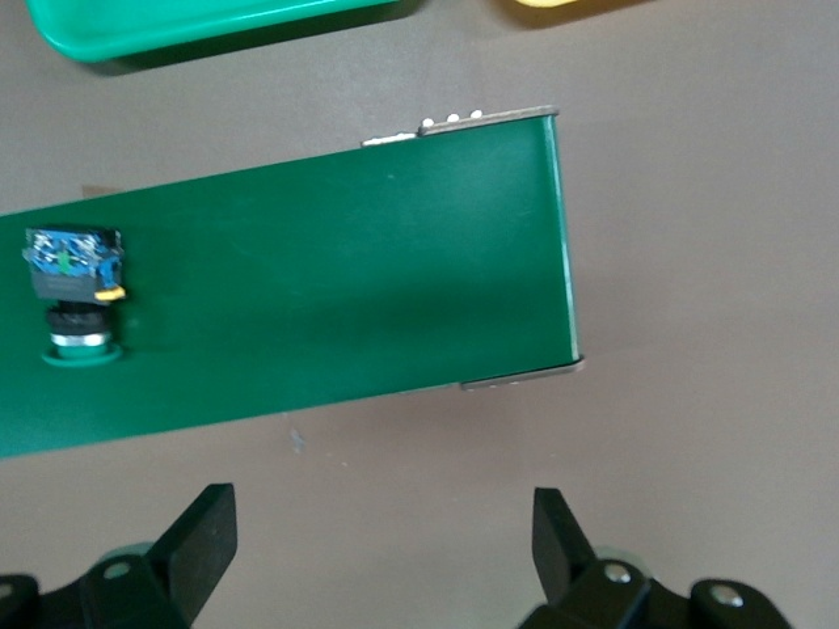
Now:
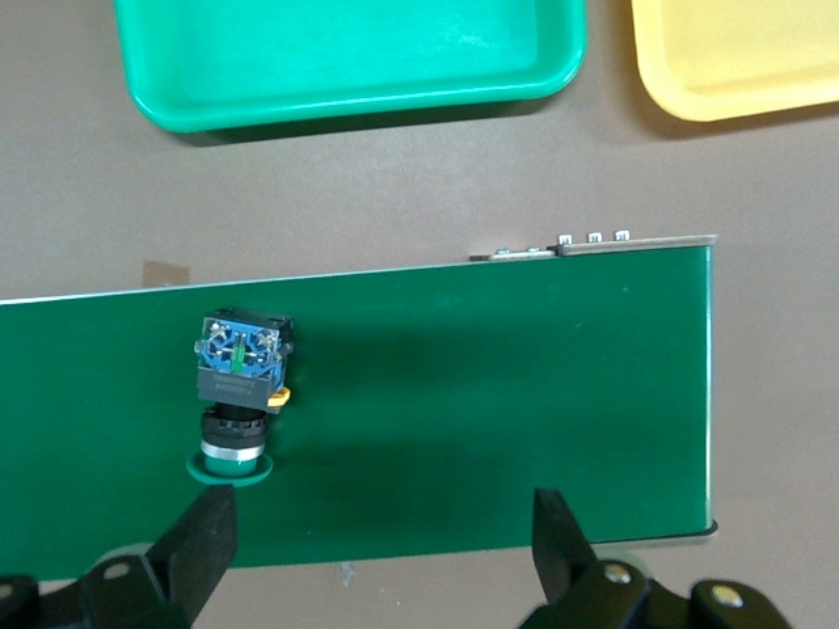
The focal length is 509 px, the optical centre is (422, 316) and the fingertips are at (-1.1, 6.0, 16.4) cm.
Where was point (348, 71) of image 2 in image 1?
out of view
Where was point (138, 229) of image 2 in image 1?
[71, 158]
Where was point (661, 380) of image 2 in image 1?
[520, 238]
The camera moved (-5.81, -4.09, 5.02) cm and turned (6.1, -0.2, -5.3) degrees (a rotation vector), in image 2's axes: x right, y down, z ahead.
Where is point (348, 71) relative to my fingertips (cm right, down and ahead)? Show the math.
Same point in image 1: out of view, so can't triangulate
Depth by eye ≈ 29.7 cm
Right of the camera = (x - centre x) · depth / focal length = (348 - 422) · 29.7 / 509 = -4.3 cm
Down from the camera = (y - centre y) · depth / focal length = (71 - 316) · 29.7 / 509 = -14.3 cm
From the fingertips = (right, down, depth) - fingertips = (-4.3, -14.3, 29.7) - (-1.1, 6.0, 16.4) = (-3.2, -20.3, 13.3) cm
Would the fingertips close on that exact spot? no
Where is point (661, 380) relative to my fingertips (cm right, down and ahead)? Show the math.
Same point in image 1: (520, 238)
Lens distortion: small
Corrected for the turn = (520, 238) rotated by (-6.1, 0.2, 5.3) degrees = (525, 302)
Shift in x = 525 - 661 = -136 px
Pixels from centre = 525 - 422 = 103 px
Depth = (focal length · move right - pixels from centre · move ahead) / shift = (509 · (-5.81) - 103 · 5.02) / (-136) = (-2957.29 - 517.06) / (-136) = -3474.35 / (-136) = 25.5 cm
Right of the camera = (x - centre x) · depth / focal length = (661 - 422) · 25.5 / 509 = 12.0 cm
Down from the camera = (y - centre y) · depth / focal length = (380 - 316) · 25.5 / 509 = 3.2 cm
From the fingertips = (right, down, depth) - fingertips = (12.0, 3.2, 25.5) - (-1.1, 6.0, 16.4) = (13.1, -2.8, 9.1) cm
Would the fingertips close on that exact spot? no
